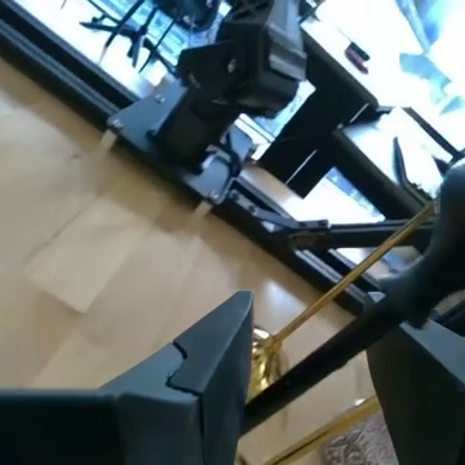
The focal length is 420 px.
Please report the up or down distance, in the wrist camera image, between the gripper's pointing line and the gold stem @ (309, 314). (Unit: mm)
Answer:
Around 93 millimetres down, I think.
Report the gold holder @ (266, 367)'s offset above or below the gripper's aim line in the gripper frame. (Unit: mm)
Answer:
145 millimetres down in the tool frame.
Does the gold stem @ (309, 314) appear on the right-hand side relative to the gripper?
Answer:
Yes
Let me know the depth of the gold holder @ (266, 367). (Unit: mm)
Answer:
I'd say 315 millimetres.
